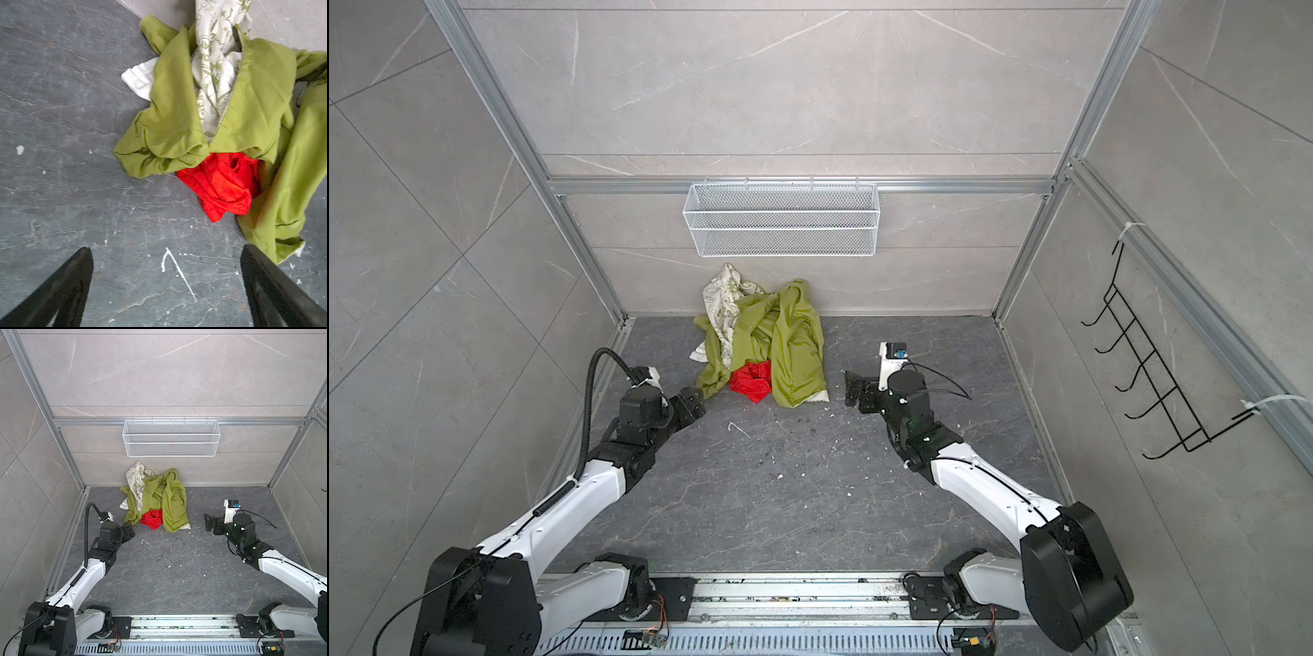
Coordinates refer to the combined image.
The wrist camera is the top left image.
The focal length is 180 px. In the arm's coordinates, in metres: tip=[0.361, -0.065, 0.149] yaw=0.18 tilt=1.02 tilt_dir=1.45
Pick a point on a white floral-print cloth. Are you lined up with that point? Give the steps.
White floral-print cloth: at (215, 65)
Spot straight below the gripper: (112, 260)
Gap right in the image ≈ 0.093 m
Gap up in the image ≈ 0.231 m
Image right, in the arm's axes = (cos(yaw), sin(yaw)) = (cos(0.18), sin(0.18)) = (0.984, 0.179)
Image up, in the arm's axes = (-sin(yaw), cos(yaw)) = (-0.179, 0.984)
Move = gap right × image right + gap up × image up = 0.093 × (0.984, 0.179) + 0.231 × (-0.179, 0.984) = (0.050, 0.244) m
New position = tip + move = (0.361, -0.065) + (0.050, 0.244) = (0.411, 0.179) m
Length of the move = √(0.050² + 0.244²) = 0.249 m
Lined up (within 0.02 m)? 0.249 ≥ 0.02, so no
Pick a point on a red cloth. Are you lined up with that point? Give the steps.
Red cloth: at (221, 184)
Spot straight below the gripper: (112, 260)
Gap right in the image ≈ 0.120 m
Gap up in the image ≈ 0.082 m
Image right, in the arm's axes = (cos(yaw), sin(yaw)) = (cos(0.18), sin(0.18)) = (0.984, 0.179)
Image up, in the arm's axes = (-sin(yaw), cos(yaw)) = (-0.179, 0.984)
Move = gap right × image right + gap up × image up = 0.120 × (0.984, 0.179) + 0.082 × (-0.179, 0.984) = (0.103, 0.102) m
New position = tip + move = (0.361, -0.065) + (0.103, 0.102) = (0.464, 0.037) m
Length of the move = √(0.103² + 0.102²) = 0.145 m
Lined up (within 0.02 m)? 0.145 ≥ 0.02, so no
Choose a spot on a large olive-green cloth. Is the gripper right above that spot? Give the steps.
Large olive-green cloth: at (246, 113)
Spot straight below the gripper: (112, 260)
Gap right in the image ≈ 0.122 m
Gap up in the image ≈ 0.152 m
Image right, in the arm's axes = (cos(yaw), sin(yaw)) = (cos(0.18), sin(0.18)) = (0.984, 0.179)
Image up, in the arm's axes = (-sin(yaw), cos(yaw)) = (-0.179, 0.984)
Move = gap right × image right + gap up × image up = 0.122 × (0.984, 0.179) + 0.152 × (-0.179, 0.984) = (0.093, 0.171) m
New position = tip + move = (0.361, -0.065) + (0.093, 0.171) = (0.454, 0.106) m
Length of the move = √(0.093² + 0.171²) = 0.195 m
Lined up (within 0.02 m)? 0.195 ≥ 0.02, so no
